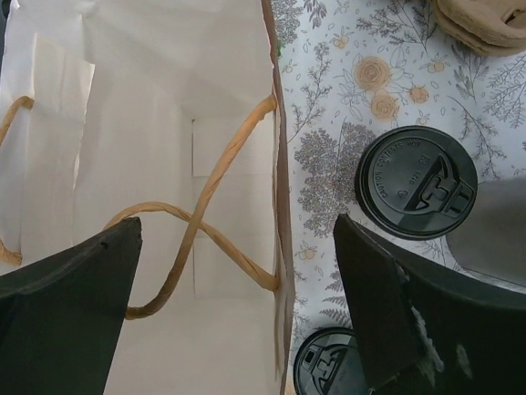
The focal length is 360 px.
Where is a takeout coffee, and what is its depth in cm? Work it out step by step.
Pixel: (416, 181)
Edges: (416, 126), (416, 239)
Size in pixels = 239 - 126 = 113 px
True size ≈ 8.8 cm
Depth = focal length * true size / size in pixels = 360 * 8.8 / 113 = 28.0 cm
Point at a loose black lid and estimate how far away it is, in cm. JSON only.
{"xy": [331, 368], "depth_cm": 35.4}
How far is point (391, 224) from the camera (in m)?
0.27
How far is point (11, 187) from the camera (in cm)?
16.4
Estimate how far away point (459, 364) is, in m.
0.07
